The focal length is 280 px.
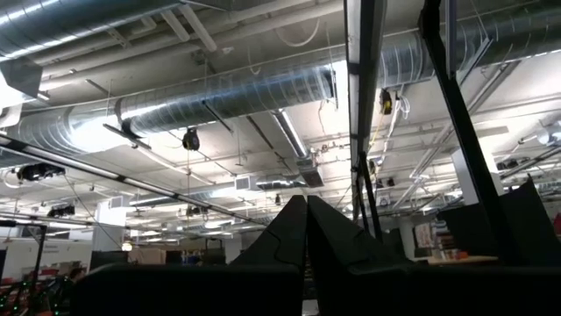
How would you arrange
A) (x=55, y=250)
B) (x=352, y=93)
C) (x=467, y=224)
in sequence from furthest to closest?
(x=55, y=250) → (x=467, y=224) → (x=352, y=93)

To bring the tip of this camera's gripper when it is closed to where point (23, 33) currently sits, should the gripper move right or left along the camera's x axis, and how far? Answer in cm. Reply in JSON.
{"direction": "left", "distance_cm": 152.9}

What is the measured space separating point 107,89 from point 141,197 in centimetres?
262.2

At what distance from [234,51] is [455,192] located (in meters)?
4.712

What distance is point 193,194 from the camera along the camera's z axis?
5098 millimetres

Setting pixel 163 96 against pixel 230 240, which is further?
pixel 230 240

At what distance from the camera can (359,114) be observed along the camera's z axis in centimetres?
228.7

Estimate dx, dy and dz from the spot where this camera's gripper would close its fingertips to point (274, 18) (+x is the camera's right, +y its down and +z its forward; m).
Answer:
(-0.066, -1.081, 2.017)

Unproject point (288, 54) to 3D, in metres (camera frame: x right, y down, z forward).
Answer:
(0.060, -0.966, 2.601)

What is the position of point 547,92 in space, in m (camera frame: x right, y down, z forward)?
(3.146, -0.802, 3.336)

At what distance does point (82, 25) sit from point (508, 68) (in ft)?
11.547

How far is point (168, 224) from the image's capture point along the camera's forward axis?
5.100 metres

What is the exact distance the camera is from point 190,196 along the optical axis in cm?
509.7

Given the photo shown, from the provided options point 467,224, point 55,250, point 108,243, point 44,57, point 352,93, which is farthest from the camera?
point 108,243

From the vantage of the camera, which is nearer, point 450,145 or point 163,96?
point 163,96

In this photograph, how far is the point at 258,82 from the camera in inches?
96.26

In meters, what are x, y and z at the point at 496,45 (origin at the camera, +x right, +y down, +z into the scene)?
(1.480, -0.794, 1.939)

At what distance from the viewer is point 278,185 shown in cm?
512.1

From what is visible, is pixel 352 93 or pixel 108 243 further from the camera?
pixel 108 243

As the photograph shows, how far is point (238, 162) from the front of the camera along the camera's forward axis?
4.678m

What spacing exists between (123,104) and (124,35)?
739 mm

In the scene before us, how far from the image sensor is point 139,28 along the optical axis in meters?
2.220

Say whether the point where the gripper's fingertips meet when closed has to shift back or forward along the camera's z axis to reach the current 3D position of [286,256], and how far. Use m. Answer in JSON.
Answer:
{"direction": "back", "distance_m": 0.048}

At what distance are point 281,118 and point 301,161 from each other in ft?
3.694

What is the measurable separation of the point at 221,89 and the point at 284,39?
701 millimetres

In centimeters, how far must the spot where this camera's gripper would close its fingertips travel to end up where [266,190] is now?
507.8

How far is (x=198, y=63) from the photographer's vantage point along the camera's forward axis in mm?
2661
